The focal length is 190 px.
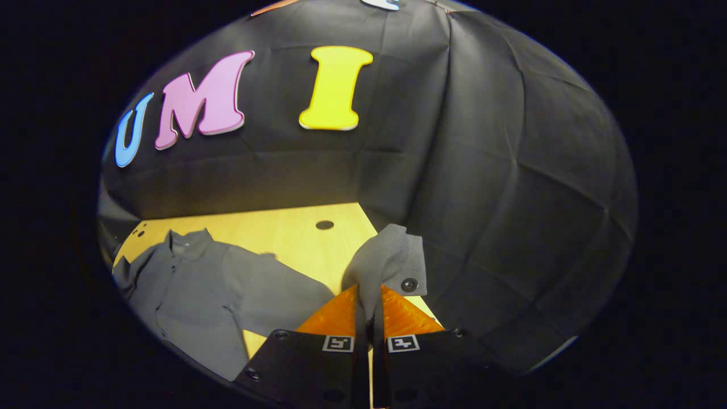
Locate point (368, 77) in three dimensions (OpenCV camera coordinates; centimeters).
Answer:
(1.1, -41.5, 37.9)

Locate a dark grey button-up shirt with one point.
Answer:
[187,284]

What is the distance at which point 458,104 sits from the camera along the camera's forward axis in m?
0.409

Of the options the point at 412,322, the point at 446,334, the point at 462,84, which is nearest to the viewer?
the point at 446,334

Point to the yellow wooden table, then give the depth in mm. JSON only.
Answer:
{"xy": [284, 227], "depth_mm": 485}

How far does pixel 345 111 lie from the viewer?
17.04 inches

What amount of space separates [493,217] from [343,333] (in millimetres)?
464

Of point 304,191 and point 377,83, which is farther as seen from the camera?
point 304,191

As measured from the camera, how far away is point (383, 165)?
1.919ft

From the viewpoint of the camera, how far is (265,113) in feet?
1.198

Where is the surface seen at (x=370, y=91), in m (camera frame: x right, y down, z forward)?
(0.016, -0.374, 0.411)

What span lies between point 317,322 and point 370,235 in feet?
1.271

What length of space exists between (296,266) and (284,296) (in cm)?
9.2

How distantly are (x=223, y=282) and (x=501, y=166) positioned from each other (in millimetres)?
691

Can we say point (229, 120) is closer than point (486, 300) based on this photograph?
Yes

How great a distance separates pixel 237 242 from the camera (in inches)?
15.76

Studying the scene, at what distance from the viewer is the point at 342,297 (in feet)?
0.387

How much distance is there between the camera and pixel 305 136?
0.450m

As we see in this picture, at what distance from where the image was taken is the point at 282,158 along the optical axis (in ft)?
1.545
